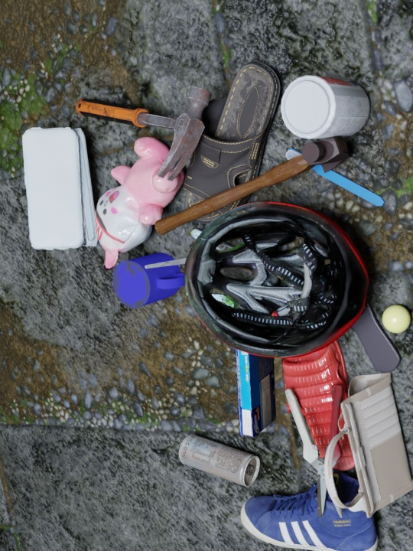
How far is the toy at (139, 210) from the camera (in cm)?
115.7
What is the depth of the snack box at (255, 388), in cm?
111.2
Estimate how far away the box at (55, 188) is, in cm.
120.1
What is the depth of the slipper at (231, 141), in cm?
105.9
